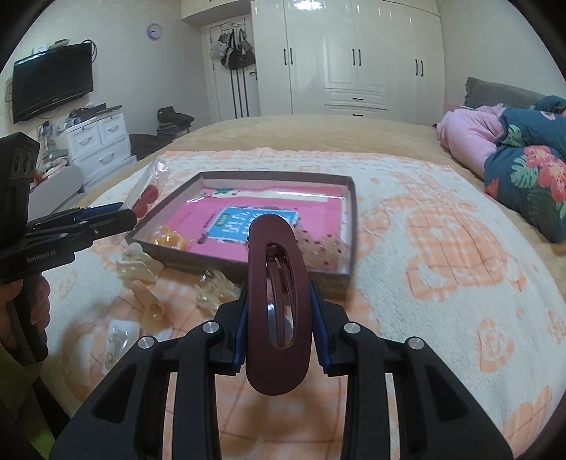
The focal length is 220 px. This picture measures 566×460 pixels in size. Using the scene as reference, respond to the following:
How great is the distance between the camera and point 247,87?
2.643 meters

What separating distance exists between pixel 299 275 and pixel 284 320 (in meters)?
0.025

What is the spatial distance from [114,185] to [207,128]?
0.864 meters

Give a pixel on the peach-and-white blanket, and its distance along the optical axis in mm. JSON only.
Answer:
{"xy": [442, 283], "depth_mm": 194}

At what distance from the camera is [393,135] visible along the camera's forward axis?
87.3 centimetres

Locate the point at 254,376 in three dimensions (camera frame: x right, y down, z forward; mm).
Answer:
(-11, 61, 78)

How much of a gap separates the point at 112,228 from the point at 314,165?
434mm

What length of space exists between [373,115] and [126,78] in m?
2.752

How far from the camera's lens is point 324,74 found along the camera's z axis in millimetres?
1988

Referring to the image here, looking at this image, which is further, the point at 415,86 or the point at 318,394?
the point at 415,86

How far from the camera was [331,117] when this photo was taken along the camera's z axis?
132.4 centimetres

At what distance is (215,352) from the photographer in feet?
0.220

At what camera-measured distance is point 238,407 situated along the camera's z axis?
0.120 meters

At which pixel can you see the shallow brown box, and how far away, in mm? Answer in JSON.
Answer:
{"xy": [276, 175], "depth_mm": 387}

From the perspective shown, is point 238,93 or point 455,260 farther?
point 238,93

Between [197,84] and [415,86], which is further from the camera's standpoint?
[197,84]

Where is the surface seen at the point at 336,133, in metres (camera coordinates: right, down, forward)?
(0.237, -0.425, 0.840)

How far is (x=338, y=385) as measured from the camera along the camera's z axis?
131mm

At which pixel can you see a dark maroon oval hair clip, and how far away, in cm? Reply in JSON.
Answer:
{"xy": [279, 311], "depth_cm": 9.8}

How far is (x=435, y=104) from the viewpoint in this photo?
1.798 metres
